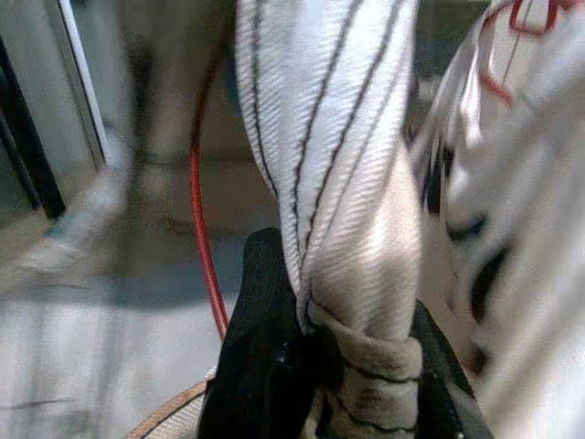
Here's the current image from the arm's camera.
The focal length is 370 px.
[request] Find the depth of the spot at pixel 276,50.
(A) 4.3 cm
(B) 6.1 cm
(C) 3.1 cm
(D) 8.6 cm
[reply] (B)
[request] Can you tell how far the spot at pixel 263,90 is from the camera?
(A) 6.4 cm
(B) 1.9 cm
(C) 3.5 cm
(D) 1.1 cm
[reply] (A)
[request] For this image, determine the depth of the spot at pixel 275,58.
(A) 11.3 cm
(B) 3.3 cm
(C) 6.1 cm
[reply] (C)
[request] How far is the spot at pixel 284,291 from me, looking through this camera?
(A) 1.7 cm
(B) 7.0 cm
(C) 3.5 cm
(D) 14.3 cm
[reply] (B)
